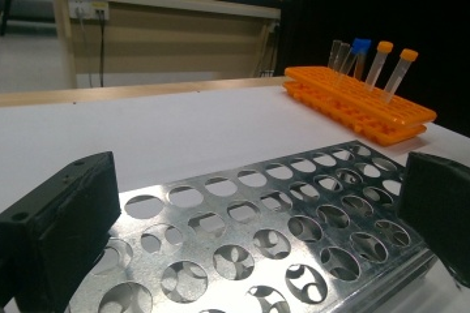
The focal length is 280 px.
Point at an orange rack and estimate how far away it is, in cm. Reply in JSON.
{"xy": [389, 121], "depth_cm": 40.3}
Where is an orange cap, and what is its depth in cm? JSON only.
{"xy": [409, 55], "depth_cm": 41.8}
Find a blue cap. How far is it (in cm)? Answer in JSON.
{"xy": [360, 43], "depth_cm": 43.4}
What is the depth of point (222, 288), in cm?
11.5
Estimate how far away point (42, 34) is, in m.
3.27
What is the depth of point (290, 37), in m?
1.53
